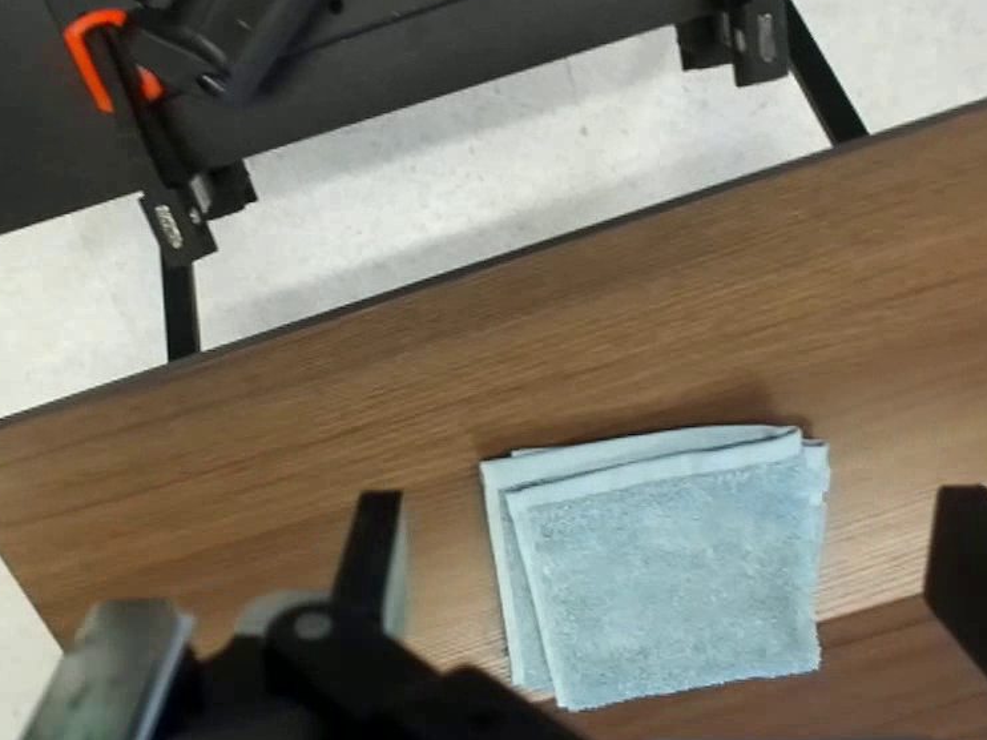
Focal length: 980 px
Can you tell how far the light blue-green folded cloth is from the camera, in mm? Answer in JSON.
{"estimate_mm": 564}
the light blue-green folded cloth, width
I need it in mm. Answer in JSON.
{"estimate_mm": 188}
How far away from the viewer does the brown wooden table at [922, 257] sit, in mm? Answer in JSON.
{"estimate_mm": 506}
